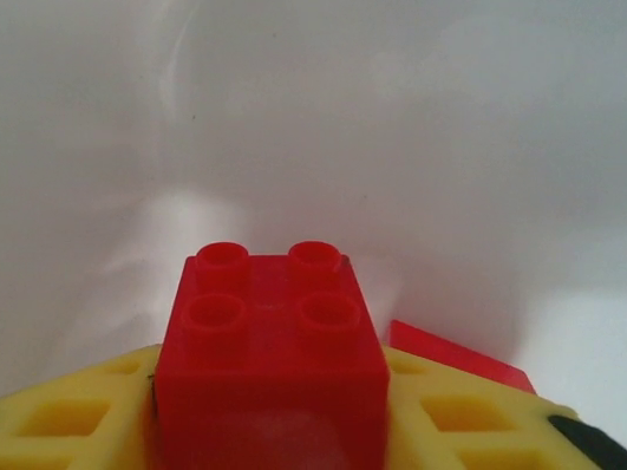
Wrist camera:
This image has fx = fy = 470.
Question: Does the hand's line of travel pass the white container seen at (130, 85) at a distance of 33mm or less?
Answer: Nope

Question: How long is a straight line from the fingertips to the red lego seen at (272, 374) in mm? No need to be exact.
Answer: 31mm

Question: How much farther forward along the approach axis is the white container seen at (130, 85) than the fingertips in mm? No need to be exact.
Answer: 52mm

